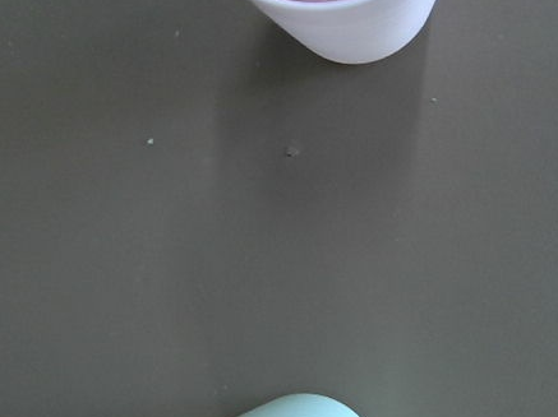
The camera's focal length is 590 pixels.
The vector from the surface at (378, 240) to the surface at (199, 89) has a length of 3.7 inches.
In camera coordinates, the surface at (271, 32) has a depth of 9.2 inches.
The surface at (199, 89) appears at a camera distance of 9.4 inches.
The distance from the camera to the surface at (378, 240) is 8.6 inches.
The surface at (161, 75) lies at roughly 9.6 inches from the camera.
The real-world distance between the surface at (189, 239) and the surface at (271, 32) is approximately 3.4 inches.
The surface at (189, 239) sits 9.3 inches from the camera.
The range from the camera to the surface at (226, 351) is 9.1 inches.
